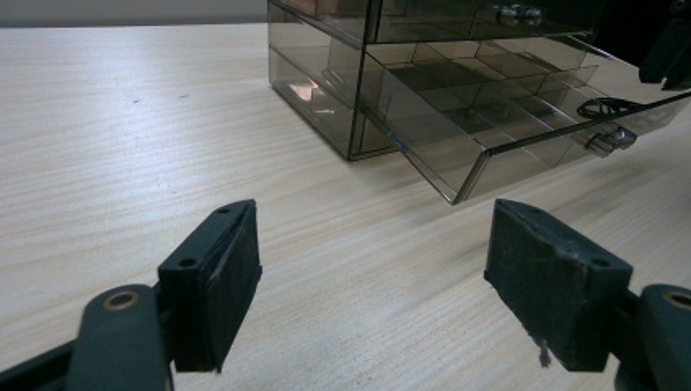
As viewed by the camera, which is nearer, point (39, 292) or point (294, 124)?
point (39, 292)

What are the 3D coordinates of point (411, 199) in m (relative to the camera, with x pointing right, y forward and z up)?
(0.045, 0.240, -0.003)

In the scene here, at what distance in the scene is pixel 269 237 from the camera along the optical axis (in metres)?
0.197

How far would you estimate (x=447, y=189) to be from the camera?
0.632ft

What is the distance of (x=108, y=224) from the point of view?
0.627 feet

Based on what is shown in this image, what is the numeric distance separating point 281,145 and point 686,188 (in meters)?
0.331

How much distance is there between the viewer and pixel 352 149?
0.254 meters

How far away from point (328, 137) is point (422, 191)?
84 millimetres

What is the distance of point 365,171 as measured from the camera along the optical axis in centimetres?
25.8

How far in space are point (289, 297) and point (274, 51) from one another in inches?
9.21

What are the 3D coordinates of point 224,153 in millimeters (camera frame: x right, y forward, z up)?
(-87, 253, 30)

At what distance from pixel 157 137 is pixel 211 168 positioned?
0.057 m

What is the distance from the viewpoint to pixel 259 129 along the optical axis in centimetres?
28.5

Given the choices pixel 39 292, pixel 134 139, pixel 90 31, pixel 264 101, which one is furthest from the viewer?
pixel 90 31

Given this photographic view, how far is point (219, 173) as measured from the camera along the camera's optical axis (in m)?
0.236

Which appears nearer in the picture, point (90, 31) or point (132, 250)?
point (132, 250)

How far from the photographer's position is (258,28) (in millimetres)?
505

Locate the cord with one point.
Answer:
(608,109)
